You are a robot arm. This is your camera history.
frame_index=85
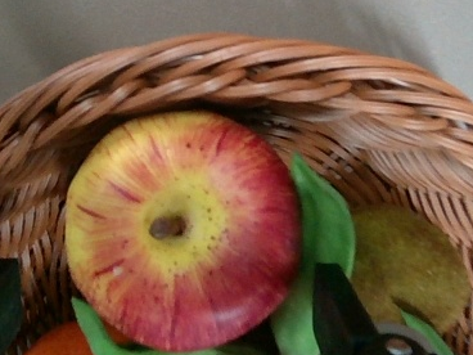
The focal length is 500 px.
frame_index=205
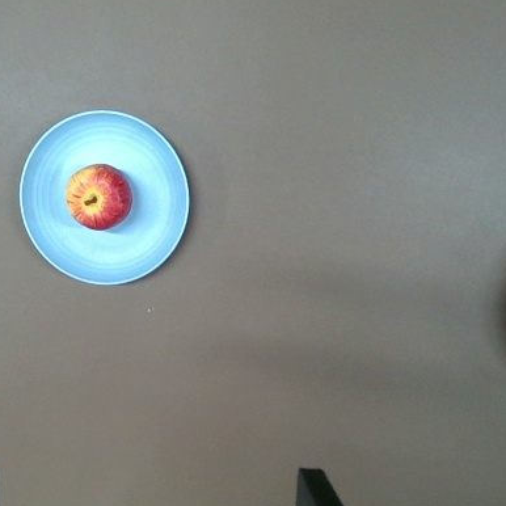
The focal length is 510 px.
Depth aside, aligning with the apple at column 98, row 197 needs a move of 7.9 centimeters left and 14.6 centimeters up.
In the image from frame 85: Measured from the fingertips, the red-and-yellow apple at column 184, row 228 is 4.1 centimeters away.
